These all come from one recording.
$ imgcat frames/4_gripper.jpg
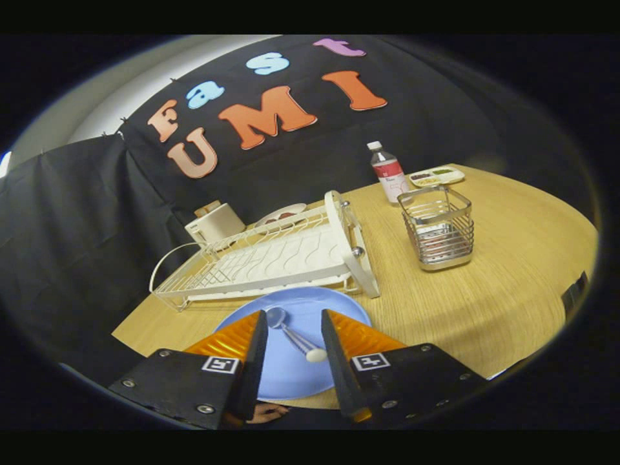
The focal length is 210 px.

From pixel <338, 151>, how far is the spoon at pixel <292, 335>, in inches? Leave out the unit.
28.3

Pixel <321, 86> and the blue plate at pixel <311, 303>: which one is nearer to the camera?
blue plate at pixel <311, 303>

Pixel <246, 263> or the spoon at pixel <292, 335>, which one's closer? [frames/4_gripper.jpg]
spoon at pixel <292, 335>

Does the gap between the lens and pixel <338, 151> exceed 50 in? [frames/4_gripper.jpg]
nope

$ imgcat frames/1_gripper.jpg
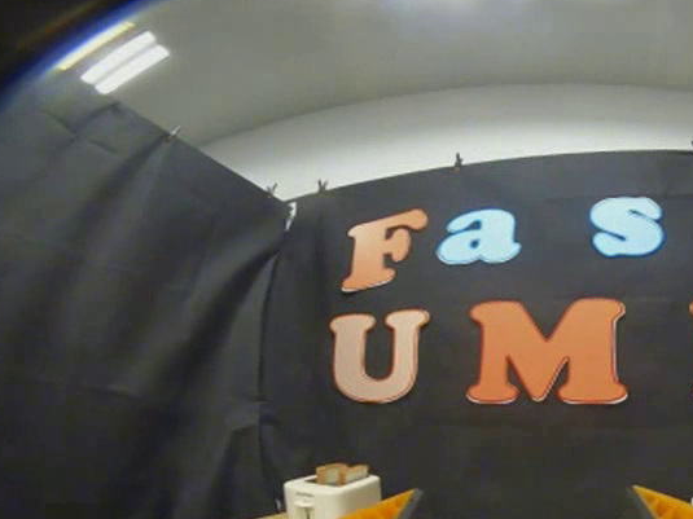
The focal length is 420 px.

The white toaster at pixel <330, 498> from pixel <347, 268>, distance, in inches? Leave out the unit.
28.3

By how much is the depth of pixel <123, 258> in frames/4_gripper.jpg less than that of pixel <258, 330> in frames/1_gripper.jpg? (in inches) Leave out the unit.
18.8

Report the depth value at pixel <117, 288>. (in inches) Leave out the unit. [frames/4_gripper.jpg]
27.1

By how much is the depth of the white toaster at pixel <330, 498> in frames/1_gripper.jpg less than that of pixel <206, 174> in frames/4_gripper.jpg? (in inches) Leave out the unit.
10.4

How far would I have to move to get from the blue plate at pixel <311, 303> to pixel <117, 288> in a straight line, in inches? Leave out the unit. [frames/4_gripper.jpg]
41.2

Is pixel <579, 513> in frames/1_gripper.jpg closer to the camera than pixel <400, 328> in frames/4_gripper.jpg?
nope

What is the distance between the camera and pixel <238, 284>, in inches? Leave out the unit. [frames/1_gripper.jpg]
49.4

